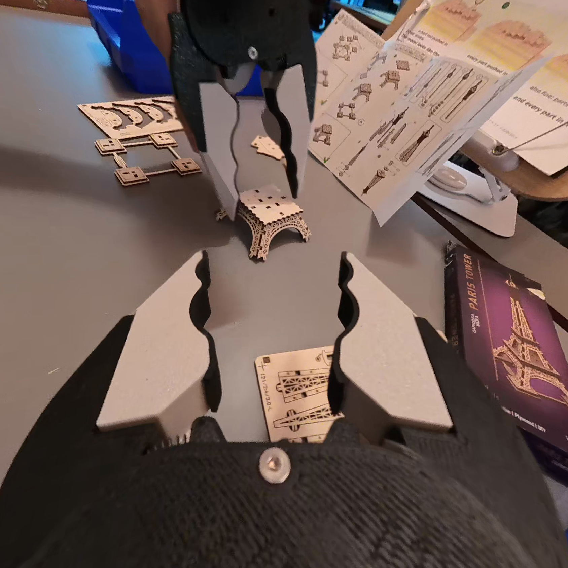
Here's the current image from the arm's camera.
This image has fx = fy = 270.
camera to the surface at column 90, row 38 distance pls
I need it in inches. 18.1 inches
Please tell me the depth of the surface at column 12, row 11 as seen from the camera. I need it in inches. 17.7 inches
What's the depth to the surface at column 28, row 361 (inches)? 5.9 inches
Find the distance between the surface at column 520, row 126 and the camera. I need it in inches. 10.0 inches
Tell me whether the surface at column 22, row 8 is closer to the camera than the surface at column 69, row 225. no
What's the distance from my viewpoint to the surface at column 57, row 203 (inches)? 8.8 inches
